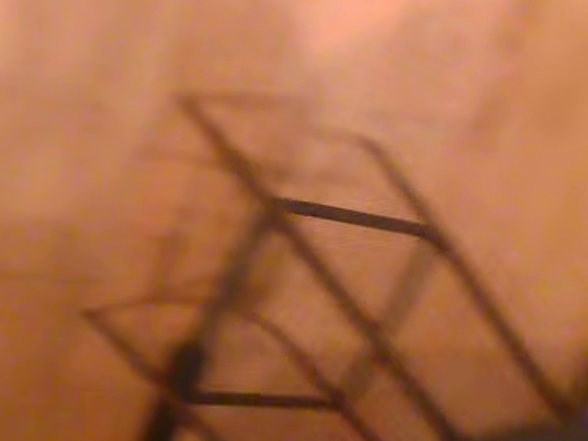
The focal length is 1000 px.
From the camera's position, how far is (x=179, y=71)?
539mm

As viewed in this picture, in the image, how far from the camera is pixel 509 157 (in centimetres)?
70.8

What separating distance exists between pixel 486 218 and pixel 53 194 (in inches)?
12.99

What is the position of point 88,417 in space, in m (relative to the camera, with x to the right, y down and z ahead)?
(-0.141, 0.135, 0.685)

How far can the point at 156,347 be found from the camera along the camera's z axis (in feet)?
2.211

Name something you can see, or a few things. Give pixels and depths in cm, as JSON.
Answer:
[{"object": "wooden floor", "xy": [539, 27], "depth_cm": 64.2}]

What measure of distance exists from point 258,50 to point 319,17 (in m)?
0.039

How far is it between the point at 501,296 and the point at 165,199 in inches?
12.82

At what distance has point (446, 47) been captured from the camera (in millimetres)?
618

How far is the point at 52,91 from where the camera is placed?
1.666 ft

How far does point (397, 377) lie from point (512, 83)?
10.48 inches

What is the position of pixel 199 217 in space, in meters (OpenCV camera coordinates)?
(-0.058, -0.002, 0.616)

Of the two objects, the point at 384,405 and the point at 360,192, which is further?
the point at 384,405

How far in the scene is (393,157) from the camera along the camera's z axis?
2.159 ft

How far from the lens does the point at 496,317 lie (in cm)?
81.9

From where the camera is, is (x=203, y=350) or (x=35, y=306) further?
(x=203, y=350)

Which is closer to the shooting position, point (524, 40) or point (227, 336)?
point (524, 40)

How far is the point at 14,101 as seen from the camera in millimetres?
501
